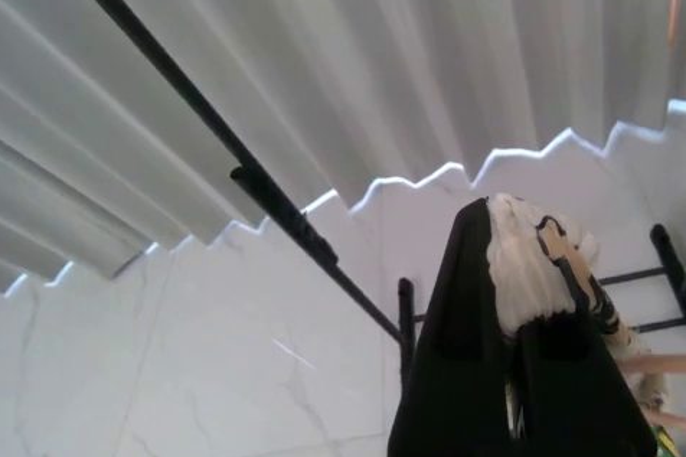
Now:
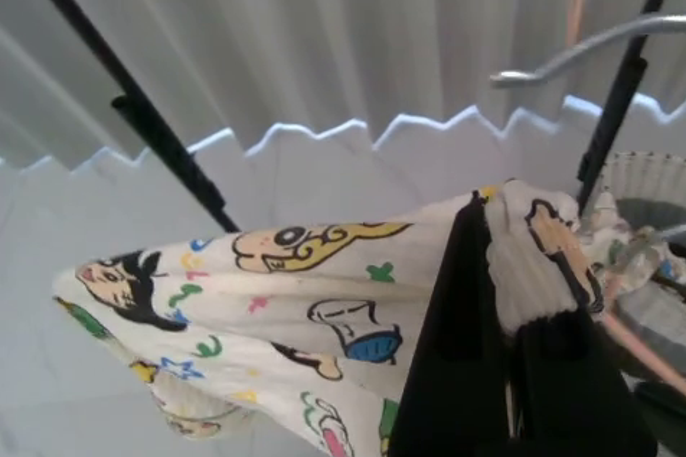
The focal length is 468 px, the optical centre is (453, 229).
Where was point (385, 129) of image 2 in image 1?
[481, 166]
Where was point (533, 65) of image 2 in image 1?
[630, 73]
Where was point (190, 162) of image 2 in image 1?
[303, 222]
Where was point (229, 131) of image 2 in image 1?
[334, 192]
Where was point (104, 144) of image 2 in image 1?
[232, 217]
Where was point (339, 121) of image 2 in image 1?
[435, 167]
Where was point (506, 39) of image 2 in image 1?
[596, 47]
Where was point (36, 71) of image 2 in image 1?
[175, 162]
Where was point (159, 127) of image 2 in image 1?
[273, 192]
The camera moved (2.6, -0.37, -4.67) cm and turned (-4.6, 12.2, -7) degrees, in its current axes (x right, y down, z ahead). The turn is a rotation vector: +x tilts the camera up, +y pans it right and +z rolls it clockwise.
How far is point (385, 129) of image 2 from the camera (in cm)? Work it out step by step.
Match in image 1: (481, 166)
Lens distortion: small
Corrected for the turn = (481, 166) rotated by (4.6, -12.2, 7) degrees = (391, 124)
Disparity in x = 391 - 385 = 6 px, too small to triangulate
Depth ≈ 153.0 cm
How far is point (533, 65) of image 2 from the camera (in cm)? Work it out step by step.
Match in image 1: (630, 73)
Lens distortion: small
Corrected for the turn = (630, 73) rotated by (4.6, -12.2, 7) degrees = (545, 57)
Disparity in x = 545 - 533 = 12 px
Pixels from centre = 545 - 453 = 92 px
Depth = (focal length × move right - pixels from centre × move ahead) / disparity = (468 × 2.6 - 92 × (-4.67)) / 12 = (1216.8 - (-429.64)) / 12 = 1646.44 / 12 = 137.2 cm
